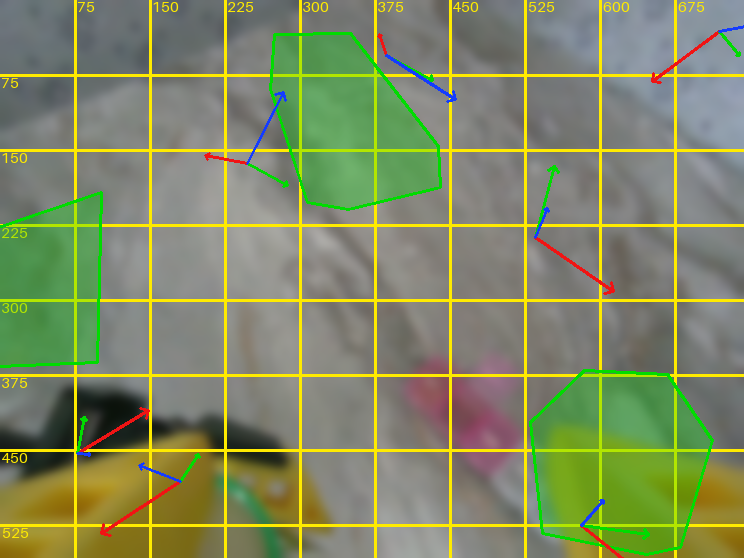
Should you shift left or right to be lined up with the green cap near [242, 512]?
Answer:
left
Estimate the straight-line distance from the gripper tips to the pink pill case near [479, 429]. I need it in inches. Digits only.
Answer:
9.9
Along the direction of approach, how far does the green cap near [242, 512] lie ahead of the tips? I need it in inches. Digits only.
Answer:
0.9
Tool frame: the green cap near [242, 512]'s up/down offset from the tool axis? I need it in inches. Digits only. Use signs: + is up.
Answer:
-1.9
